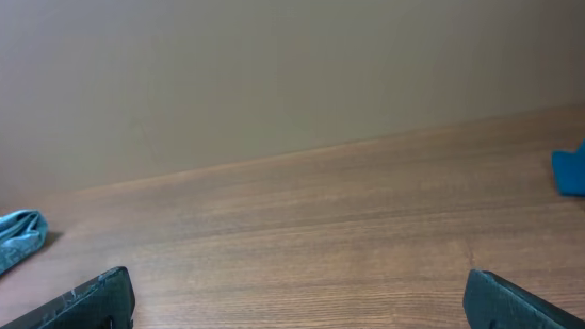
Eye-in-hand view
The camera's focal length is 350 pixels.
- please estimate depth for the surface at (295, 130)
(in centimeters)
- I'd say 62.1 cm.
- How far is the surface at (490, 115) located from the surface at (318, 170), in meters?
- Around 0.297 m.
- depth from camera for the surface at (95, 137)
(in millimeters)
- About 703 mm.
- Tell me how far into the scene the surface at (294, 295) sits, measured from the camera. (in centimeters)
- 33.9 cm.
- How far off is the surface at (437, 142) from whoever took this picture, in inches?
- It's about 20.9 in away.
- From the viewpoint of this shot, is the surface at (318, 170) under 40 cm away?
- no
